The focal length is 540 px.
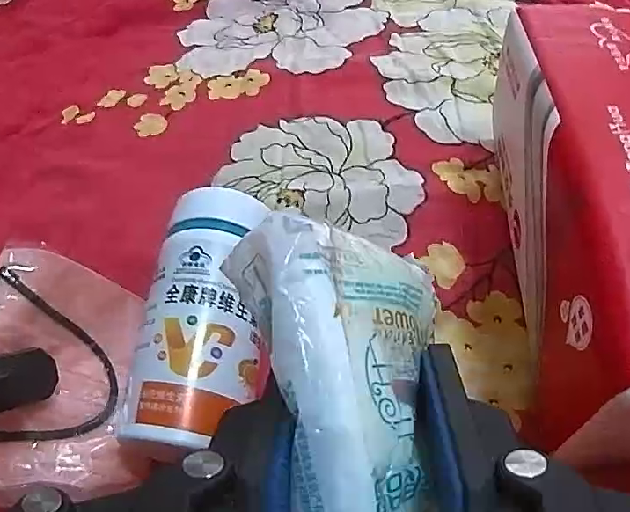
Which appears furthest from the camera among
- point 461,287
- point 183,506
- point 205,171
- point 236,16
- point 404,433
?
point 236,16

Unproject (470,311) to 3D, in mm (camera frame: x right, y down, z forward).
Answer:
(65, 24, 219)

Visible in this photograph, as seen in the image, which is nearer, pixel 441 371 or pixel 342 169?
pixel 441 371

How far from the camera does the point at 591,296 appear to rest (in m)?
0.14

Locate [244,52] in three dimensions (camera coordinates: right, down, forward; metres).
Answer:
(-0.052, -0.142, 0.360)

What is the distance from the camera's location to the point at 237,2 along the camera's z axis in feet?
1.35

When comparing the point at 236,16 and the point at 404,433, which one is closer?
the point at 404,433

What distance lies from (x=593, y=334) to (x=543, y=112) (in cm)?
8.6

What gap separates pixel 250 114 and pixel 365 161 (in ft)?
0.27

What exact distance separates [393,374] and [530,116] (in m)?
0.13

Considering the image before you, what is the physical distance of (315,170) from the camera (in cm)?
27.3

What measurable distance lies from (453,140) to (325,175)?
0.229ft

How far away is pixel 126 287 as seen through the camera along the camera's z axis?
24.6 cm

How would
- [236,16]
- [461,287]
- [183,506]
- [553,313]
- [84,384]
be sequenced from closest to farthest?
[183,506] → [553,313] → [84,384] → [461,287] → [236,16]

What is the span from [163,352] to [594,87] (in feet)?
0.60

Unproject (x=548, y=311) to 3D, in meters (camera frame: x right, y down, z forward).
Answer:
(0.077, 0.020, 0.168)

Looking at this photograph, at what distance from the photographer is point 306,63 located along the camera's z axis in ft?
1.10

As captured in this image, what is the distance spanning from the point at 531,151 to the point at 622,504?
14.5 centimetres

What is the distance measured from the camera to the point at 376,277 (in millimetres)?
110

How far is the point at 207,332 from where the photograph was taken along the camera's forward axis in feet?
0.63

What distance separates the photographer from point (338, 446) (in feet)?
0.28

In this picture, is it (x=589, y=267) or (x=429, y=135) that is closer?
(x=589, y=267)

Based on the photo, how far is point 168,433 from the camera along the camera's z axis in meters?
0.17
